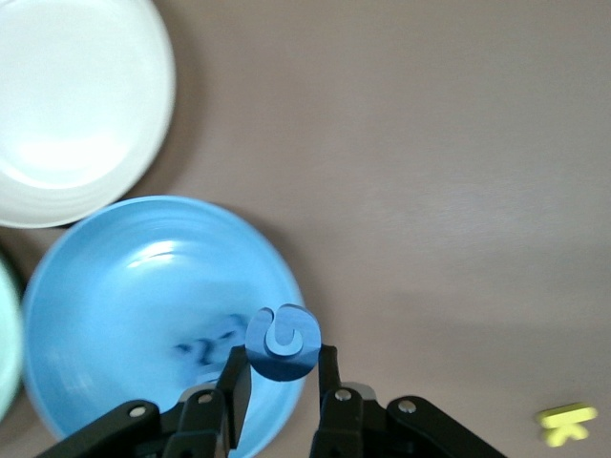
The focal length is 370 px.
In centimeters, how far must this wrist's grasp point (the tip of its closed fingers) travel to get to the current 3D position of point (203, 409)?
5.8

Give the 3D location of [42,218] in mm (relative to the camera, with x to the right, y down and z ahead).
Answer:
(-188, -8, 259)

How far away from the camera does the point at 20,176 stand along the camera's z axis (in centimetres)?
27.6

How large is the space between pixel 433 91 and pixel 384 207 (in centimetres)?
9.2

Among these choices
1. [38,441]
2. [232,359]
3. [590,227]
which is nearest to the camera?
[232,359]

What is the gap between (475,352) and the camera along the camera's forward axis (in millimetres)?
268

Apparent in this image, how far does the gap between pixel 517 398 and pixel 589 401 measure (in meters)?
0.050

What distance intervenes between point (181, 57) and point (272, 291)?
7.35 inches

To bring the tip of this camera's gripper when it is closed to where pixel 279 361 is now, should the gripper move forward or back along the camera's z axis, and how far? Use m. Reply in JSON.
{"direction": "back", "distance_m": 0.018}

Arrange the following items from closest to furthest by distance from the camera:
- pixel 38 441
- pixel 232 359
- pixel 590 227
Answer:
pixel 232 359, pixel 590 227, pixel 38 441

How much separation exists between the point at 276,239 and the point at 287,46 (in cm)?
14.3

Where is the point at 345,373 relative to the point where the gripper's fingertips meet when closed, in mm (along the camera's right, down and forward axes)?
(39, 46, 108)

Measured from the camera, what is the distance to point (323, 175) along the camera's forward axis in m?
0.271

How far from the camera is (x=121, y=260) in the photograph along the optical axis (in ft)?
0.894

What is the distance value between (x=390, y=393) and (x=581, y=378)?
0.138 m

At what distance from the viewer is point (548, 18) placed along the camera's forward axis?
0.263m

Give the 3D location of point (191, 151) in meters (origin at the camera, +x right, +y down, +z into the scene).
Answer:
(-0.087, -0.059, 0.275)

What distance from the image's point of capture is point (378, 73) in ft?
0.879

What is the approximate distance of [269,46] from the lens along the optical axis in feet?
0.891

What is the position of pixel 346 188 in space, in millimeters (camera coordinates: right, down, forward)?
(28, -31, 270)

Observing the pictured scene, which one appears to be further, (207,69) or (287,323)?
(207,69)

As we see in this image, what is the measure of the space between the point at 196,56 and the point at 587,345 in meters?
0.357

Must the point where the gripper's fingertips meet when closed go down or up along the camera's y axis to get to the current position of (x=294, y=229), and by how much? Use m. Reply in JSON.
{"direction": "up", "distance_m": 0.061}

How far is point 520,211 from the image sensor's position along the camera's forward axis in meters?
0.265

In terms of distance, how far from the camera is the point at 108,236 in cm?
26.5

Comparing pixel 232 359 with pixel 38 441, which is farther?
pixel 38 441

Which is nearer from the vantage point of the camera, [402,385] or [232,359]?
[232,359]
